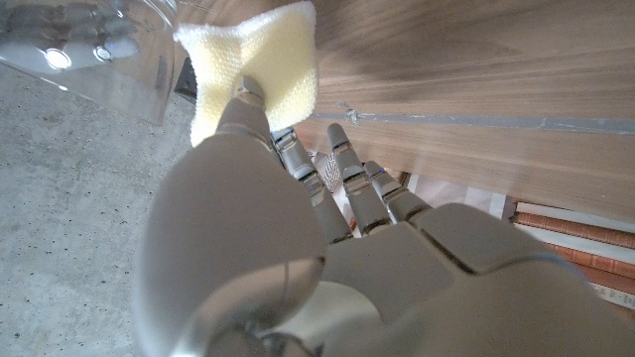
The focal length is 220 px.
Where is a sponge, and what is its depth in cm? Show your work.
Location: (263, 49)
Opposite edges: (198, 83), (314, 60)
Span in the image = sqrt((314 - 198)^2 + (83 - 60)^2) = 118 px
Real span ≈ 6.7 cm
Distance = focal length * real span / span in the image = 220 * 6.7 / 118 = 12.5 cm
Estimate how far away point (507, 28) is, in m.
0.11
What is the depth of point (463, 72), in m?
0.15
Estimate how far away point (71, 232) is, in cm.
61.9
